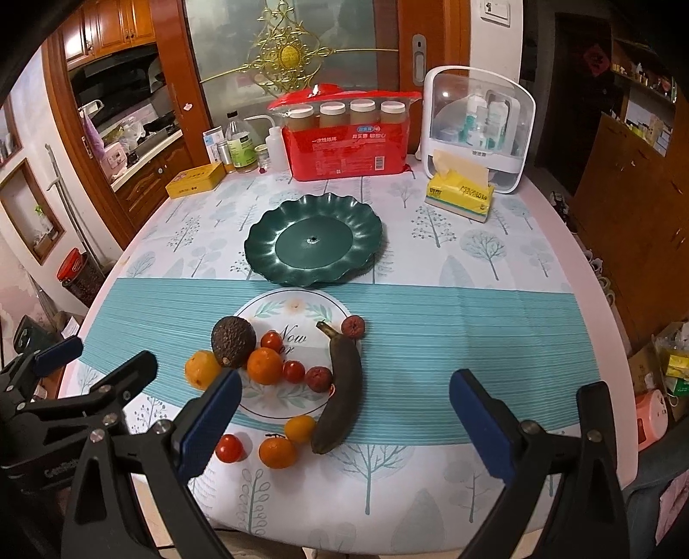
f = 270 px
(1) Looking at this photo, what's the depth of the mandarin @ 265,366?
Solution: about 29.1 centimeters
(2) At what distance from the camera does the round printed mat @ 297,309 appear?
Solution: about 37.8 centimeters
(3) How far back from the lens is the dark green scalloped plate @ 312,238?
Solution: about 46.1 centimeters
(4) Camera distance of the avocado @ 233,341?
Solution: about 29.2 centimeters
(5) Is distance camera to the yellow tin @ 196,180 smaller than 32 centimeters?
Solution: no
